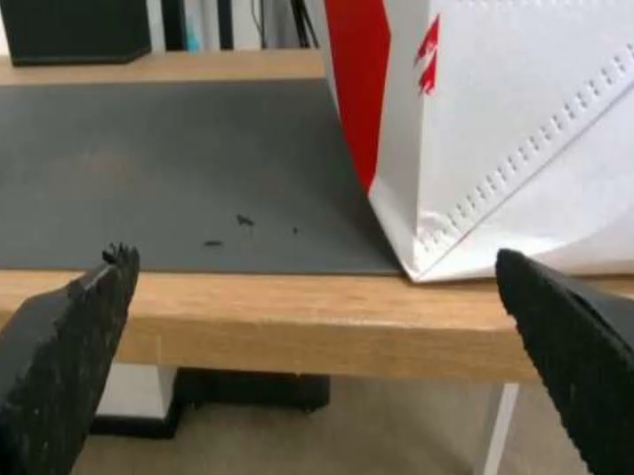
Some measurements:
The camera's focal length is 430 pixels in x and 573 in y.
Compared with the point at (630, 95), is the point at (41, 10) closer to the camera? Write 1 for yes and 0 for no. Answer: 0
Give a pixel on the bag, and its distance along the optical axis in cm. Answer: (569, 104), 18.4 cm
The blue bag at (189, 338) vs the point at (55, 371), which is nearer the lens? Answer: I can't spot any blue bag.
